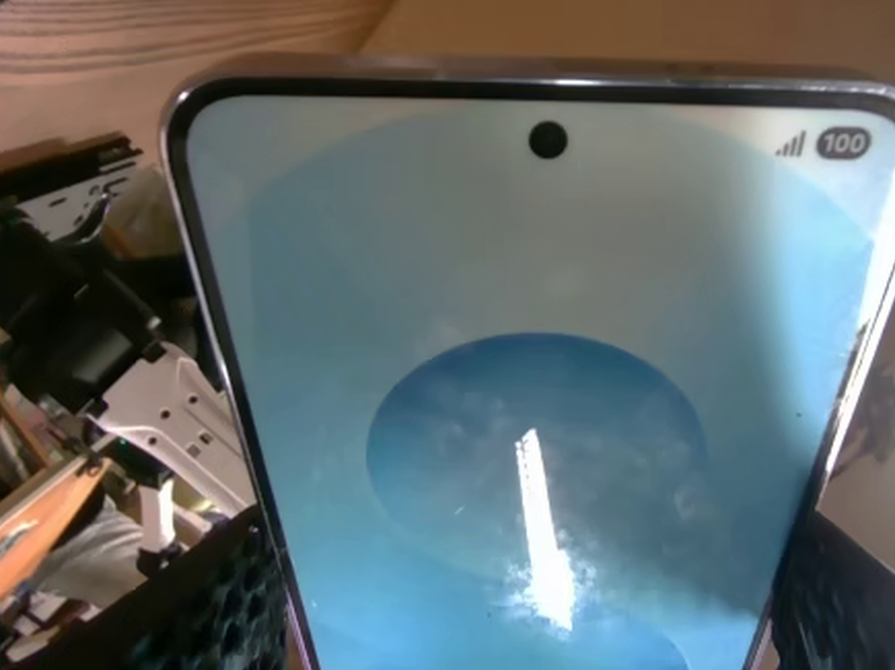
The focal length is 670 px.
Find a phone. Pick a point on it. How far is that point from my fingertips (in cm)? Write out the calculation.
Where the fingertips would meet: pixel (525, 539), depth ~ 9.5 cm
Phone: pixel (546, 270), depth ~ 6.7 cm
Ahead = object depth - fingertip depth = 6.7 - 9.5 = -2.8 cm
Right of the fingertips ~ 0.2 cm
Down from the fingertips ~ -3.7 cm
Straight-line distance = sqrt(ahead**2 + right**2 + down**2) = sqrt((-2.8)**2 + 0.2**2 + (-3.7)**2) = 4.6 cm
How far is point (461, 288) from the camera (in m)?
0.069
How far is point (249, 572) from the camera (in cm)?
8.7
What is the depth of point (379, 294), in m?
0.069
